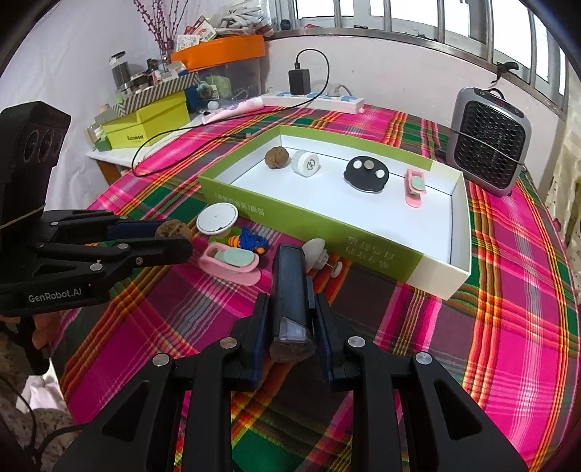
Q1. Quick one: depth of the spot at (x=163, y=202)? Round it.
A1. Estimated at 24 cm.

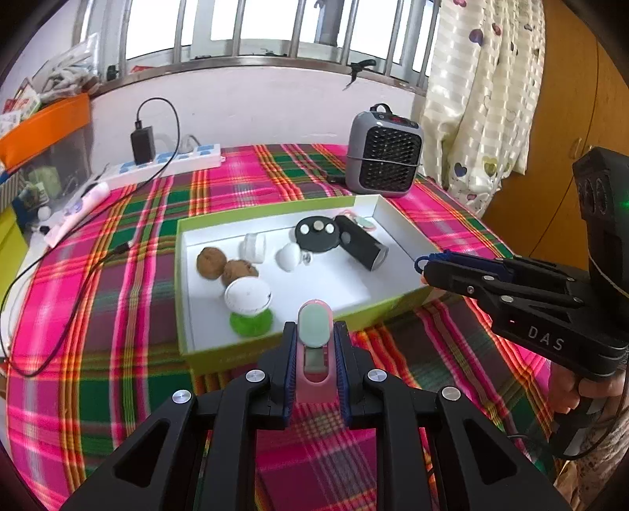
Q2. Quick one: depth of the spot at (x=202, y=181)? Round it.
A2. Estimated at 34 cm.

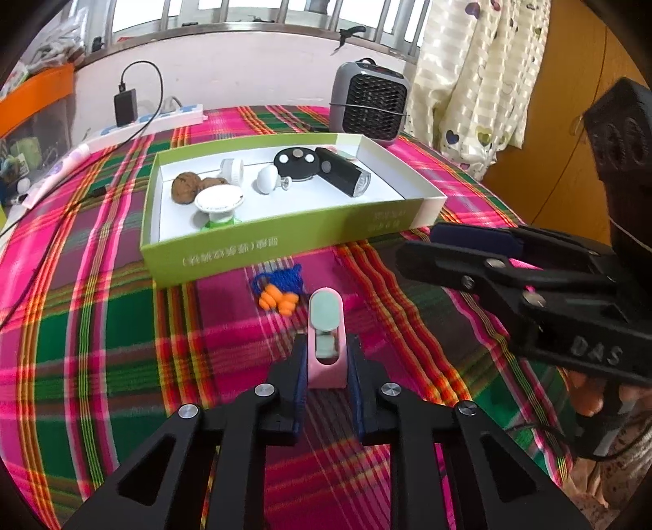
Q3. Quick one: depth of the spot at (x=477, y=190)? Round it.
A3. Estimated at 34 cm.

